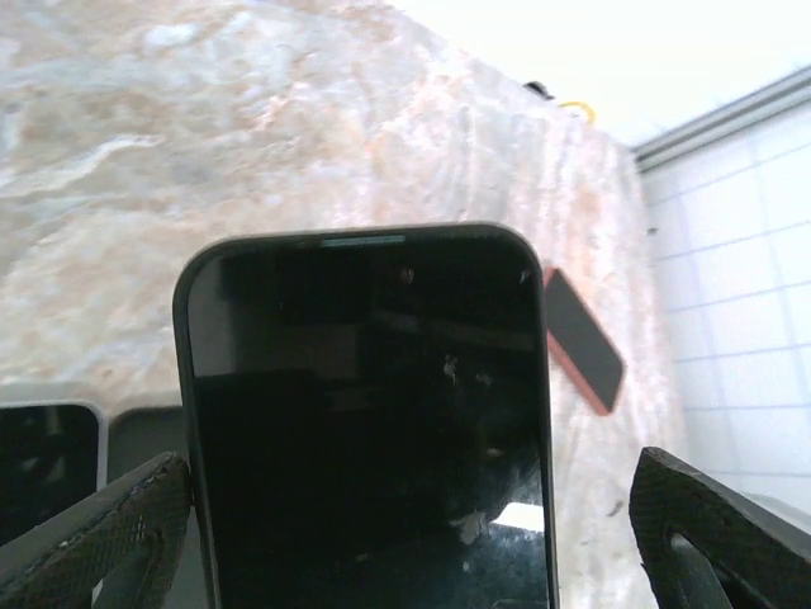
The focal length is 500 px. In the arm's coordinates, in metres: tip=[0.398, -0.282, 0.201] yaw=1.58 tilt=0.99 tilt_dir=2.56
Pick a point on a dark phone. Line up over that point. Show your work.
Dark phone: at (364, 381)
Where the gripper would land: (390, 477)
Error right in the image: about -0.008 m
Error up in the image: about 0.019 m
Image right, in the arm's axes = (cos(yaw), sin(yaw)) = (cos(1.58), sin(1.58)) = (-0.009, 1.000)
Image up, in the arm's axes = (-sin(yaw), cos(yaw)) = (-1.000, -0.009)
Move = error right * image right + error up * image up = -0.008 * (-0.009, 1.000) + 0.019 * (-1.000, -0.009) = (-0.019, -0.008) m
Target = tip + move = (0.398, -0.282) + (-0.019, -0.008) = (0.379, -0.290) m
Length of the move = sqrt((-0.019)^2 + (-0.008)^2) = 0.021 m
Lined up already (within 0.02 m)? 0.021 >= 0.02, so no
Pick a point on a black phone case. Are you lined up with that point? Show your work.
Black phone case: at (306, 240)
Where the gripper would land: (390, 477)
Error right in the image: about -0.024 m
Error up in the image: about 0.044 m
Image right, in the arm's axes = (cos(yaw), sin(yaw)) = (cos(1.58), sin(1.58)) = (-0.009, 1.000)
Image up, in the arm's axes = (-sin(yaw), cos(yaw)) = (-1.000, -0.009)
Move = error right * image right + error up * image up = -0.024 * (-0.009, 1.000) + 0.044 * (-1.000, -0.009) = (-0.044, -0.024) m
Target = tip + move = (0.398, -0.282) + (-0.044, -0.024) = (0.354, -0.306) m
Length of the move = sqrt((-0.044)^2 + (-0.024)^2) = 0.050 m
Lined up (within 0.02 m)? 0.050 >= 0.02, so no
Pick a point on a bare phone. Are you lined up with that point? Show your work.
Bare phone: at (581, 348)
Where the gripper would land: (390, 477)
Error right in the image: about 0.363 m
Error up in the image: about 0.102 m
Image right, in the arm's axes = (cos(yaw), sin(yaw)) = (cos(1.58), sin(1.58)) = (-0.009, 1.000)
Image up, in the arm's axes = (-sin(yaw), cos(yaw)) = (-1.000, -0.009)
Move = error right * image right + error up * image up = 0.363 * (-0.009, 1.000) + 0.102 * (-1.000, -0.009) = (-0.105, 0.362) m
Target = tip + move = (0.398, -0.282) + (-0.105, 0.362) = (0.293, 0.080) m
Length of the move = sqrt((-0.105)^2 + 0.362^2) = 0.377 m
Lined up (within 0.02 m)? 0.377 >= 0.02, so no
